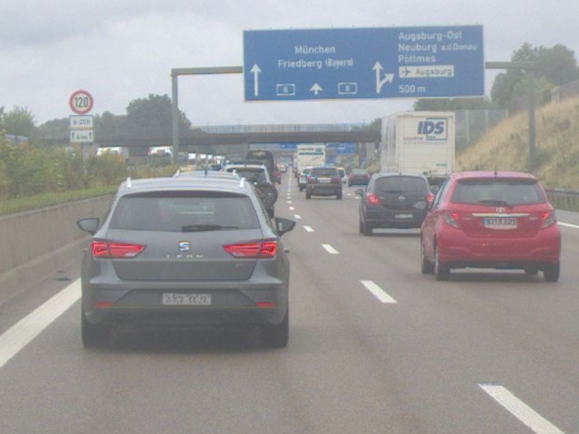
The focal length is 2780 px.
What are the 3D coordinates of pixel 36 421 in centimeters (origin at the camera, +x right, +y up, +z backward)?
(-151, -121, -1657)

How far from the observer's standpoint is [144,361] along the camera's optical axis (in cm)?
2153

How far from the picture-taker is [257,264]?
21218 millimetres

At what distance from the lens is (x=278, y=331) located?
21.1 m

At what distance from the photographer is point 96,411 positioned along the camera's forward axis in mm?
17182

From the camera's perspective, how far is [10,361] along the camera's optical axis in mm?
21369

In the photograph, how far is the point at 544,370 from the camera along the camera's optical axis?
2090 cm

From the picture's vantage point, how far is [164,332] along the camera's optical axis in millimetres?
21163

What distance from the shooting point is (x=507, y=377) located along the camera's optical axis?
65.5 ft

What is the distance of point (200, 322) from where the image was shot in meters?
21.2
